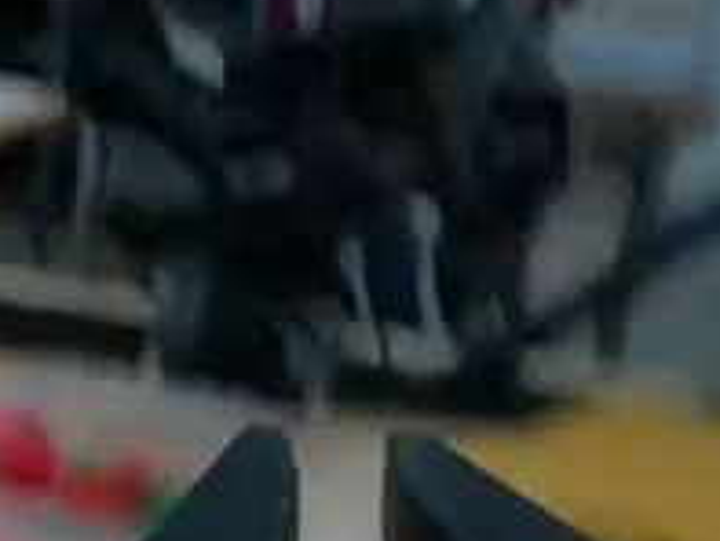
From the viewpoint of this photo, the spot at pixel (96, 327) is 0.802 m away.
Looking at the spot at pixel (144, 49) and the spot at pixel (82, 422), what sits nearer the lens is the spot at pixel (82, 422).
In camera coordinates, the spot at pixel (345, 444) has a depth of 0.705 m.
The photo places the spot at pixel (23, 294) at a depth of 0.838 m.
